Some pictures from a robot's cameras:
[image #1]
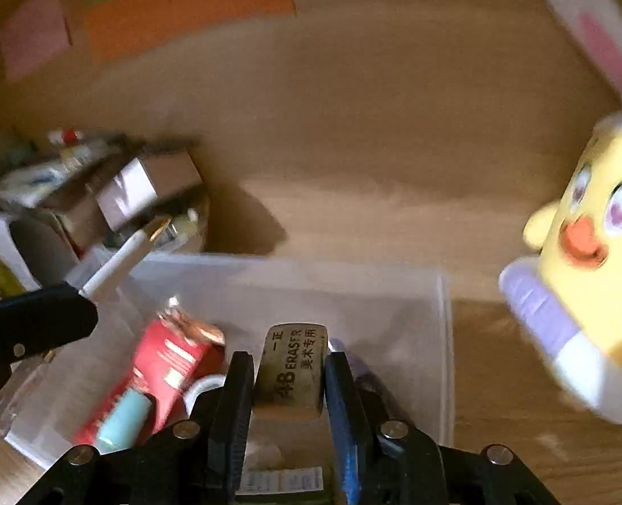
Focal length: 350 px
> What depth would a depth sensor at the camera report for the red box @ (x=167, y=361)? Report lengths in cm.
About 21.4 centimeters.
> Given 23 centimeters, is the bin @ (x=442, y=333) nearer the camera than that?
Yes.
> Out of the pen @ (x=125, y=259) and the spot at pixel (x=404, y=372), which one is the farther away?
The spot at pixel (x=404, y=372).
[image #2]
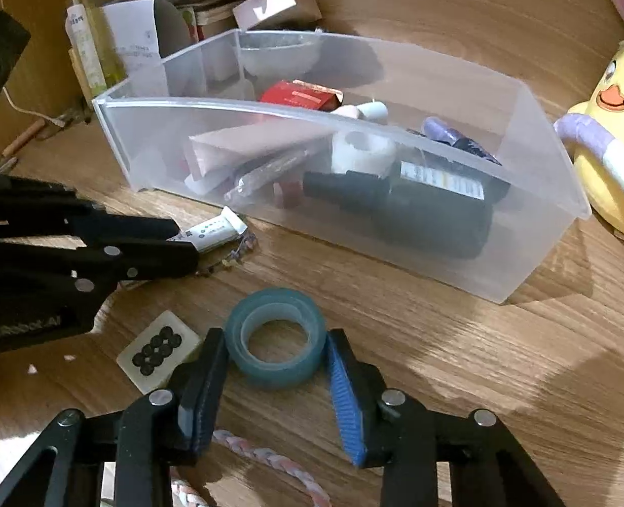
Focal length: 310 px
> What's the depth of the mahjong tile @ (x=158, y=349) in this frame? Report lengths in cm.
About 11.1 centimeters.
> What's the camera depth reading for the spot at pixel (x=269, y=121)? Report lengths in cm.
About 11.8 centimeters.
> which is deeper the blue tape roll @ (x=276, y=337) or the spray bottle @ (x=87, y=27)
The spray bottle.
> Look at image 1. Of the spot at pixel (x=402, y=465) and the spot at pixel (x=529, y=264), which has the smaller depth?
The spot at pixel (x=402, y=465).
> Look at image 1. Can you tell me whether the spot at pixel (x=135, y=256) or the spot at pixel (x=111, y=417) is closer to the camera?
The spot at pixel (x=135, y=256).
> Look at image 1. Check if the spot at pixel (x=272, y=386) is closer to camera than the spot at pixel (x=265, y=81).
Yes.
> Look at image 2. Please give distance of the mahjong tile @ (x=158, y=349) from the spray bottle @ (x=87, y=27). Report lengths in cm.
About 36.6 centimeters.
